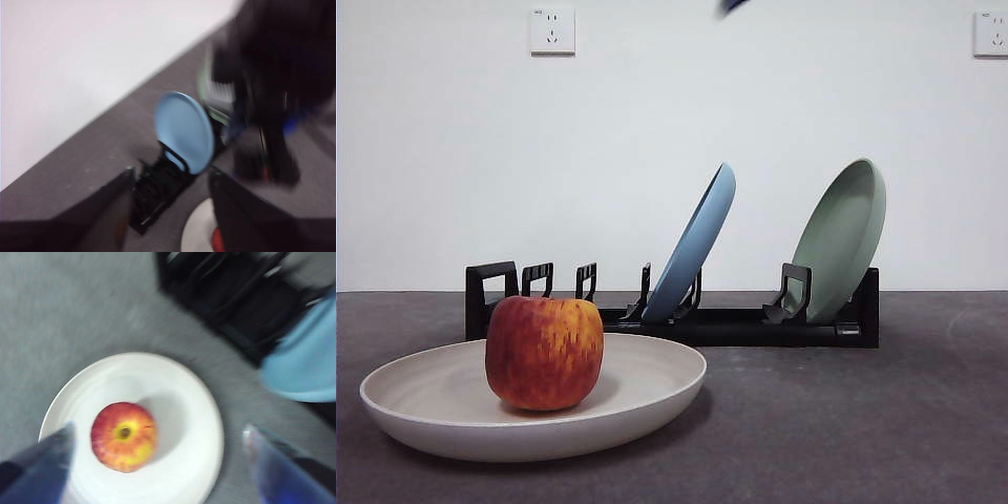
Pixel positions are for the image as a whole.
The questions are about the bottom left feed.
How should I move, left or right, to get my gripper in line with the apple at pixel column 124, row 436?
Easy: left.
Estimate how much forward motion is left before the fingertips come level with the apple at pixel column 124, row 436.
The apple at pixel column 124, row 436 is 13.8 cm ahead.
